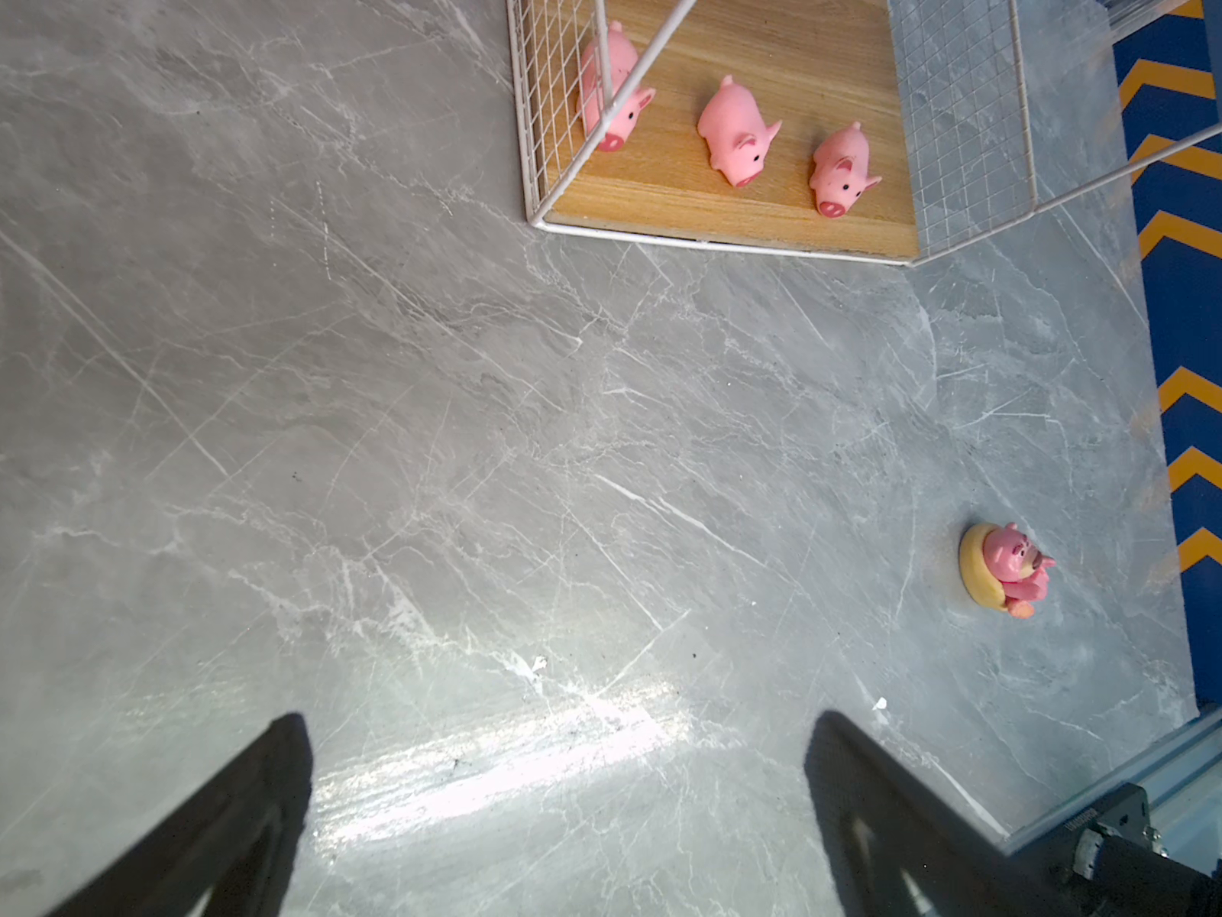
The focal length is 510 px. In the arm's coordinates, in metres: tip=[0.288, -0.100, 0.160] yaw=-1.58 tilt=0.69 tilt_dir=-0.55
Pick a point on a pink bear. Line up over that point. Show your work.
Pink bear: pixel (1007, 568)
Where the gripper would land: (427, 607)
Offset right in the picture ~ 0.393 m
Offset up in the picture ~ 0.000 m
Picture right, in the arm's axes = (cos(yaw), sin(yaw)) = (cos(-1.58), sin(-1.58)) = (-0.009, -1.000)
Picture up, in the arm's axes = (-sin(yaw), cos(yaw)) = (1.000, -0.009)
Move = offset right * picture right + offset up * picture up = 0.393 * (-0.009, -1.000) + 0.000 * (1.000, -0.009) = (-0.004, -0.393) m
New position = tip + move = (0.288, -0.100) + (-0.004, -0.393) = (0.284, -0.493) m
Distance to move = sqrt((-0.004)**2 + (-0.393)**2) = 0.393 m
Already lined up (within 0.02 m)? 0.393 >= 0.02, so no
